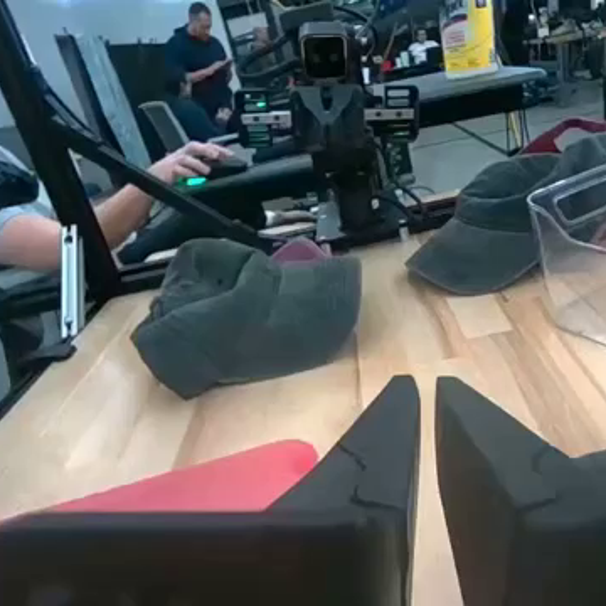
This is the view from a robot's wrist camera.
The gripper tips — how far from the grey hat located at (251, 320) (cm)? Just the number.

37.4

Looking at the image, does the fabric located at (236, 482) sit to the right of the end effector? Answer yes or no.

No.

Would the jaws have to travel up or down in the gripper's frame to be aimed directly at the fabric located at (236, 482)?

down

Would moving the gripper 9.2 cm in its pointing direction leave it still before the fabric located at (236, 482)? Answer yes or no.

Yes.

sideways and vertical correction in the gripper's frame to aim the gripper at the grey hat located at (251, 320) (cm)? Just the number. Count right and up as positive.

-11.6, -11.8

